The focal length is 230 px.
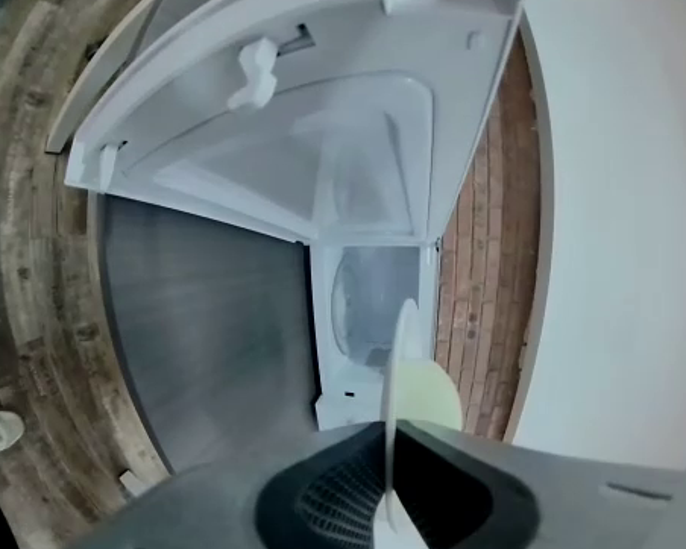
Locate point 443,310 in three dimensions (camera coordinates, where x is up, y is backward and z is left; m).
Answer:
(-0.135, -0.837, -0.397)

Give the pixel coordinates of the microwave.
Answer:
[360, 156]

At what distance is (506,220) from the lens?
738 millimetres

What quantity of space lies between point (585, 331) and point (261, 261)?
1.042 m

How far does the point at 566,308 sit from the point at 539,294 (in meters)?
0.114

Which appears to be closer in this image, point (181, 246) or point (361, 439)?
point (361, 439)

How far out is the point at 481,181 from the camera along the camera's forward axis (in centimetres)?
76.0

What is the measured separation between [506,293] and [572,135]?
2.179 feet

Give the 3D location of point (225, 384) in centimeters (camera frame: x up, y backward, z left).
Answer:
(-13.4, -26.6, 15.6)

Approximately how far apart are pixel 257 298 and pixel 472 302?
0.784 m

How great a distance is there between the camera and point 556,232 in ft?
1.889

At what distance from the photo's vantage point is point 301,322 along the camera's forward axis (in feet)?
1.471

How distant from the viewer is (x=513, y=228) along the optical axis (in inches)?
28.67

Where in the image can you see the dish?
(399, 370)

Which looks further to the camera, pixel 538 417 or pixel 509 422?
pixel 509 422

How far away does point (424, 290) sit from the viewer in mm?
390

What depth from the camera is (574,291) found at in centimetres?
55.6

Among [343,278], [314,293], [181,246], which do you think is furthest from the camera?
[343,278]

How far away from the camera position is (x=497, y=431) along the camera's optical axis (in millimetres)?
778
